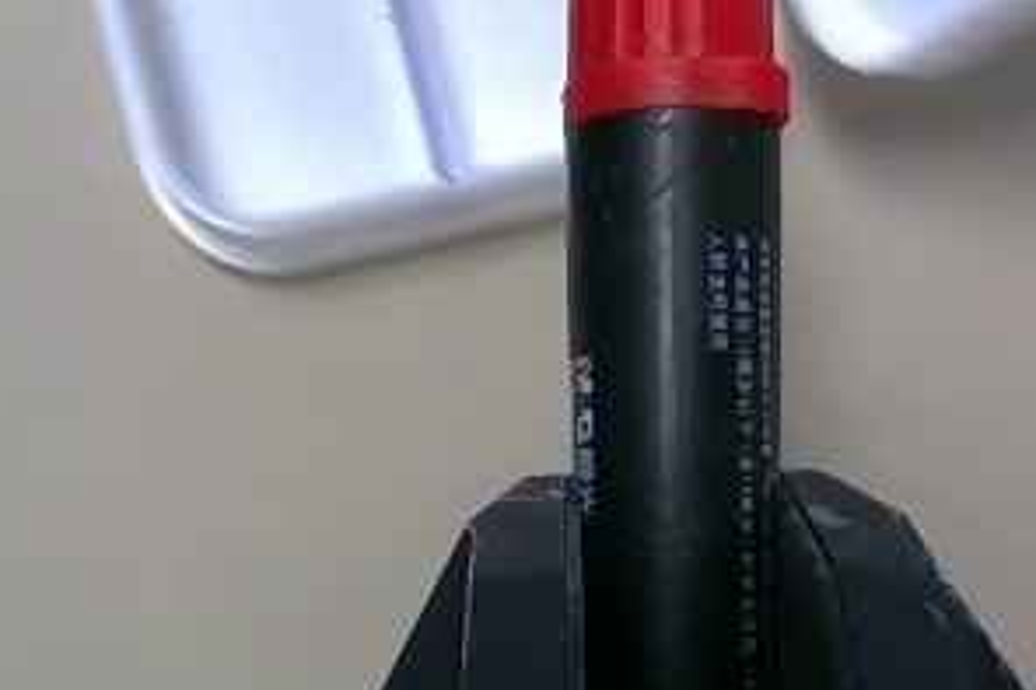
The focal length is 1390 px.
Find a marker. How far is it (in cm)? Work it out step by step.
Pixel: (677, 92)
Edges: (575, 415), (778, 415)
Span in the image = 778 - 575 = 203 px
Physical span ≈ 1.7 cm
Depth = focal length * physical span / span in the image = 1390 * 1.7 / 203 = 11.6 cm
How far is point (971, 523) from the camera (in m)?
0.200
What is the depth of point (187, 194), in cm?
18.3
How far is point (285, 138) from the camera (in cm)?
18.9
